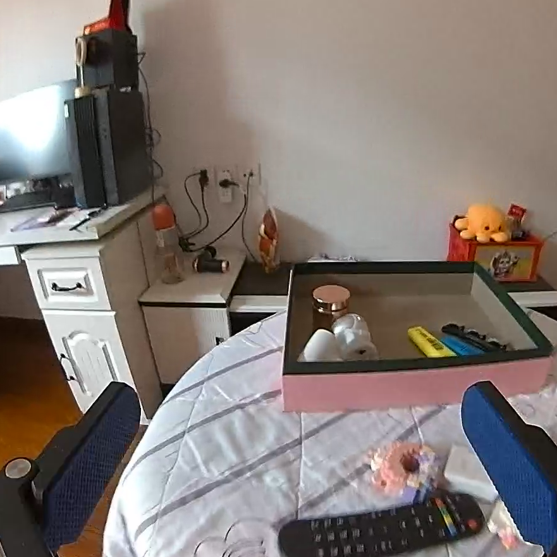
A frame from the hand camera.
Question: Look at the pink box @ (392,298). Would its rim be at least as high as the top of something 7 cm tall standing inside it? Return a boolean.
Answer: false

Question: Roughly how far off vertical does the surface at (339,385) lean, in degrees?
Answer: 4

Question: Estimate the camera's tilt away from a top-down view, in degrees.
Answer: 65

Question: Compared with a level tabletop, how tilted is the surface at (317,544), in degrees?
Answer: 4

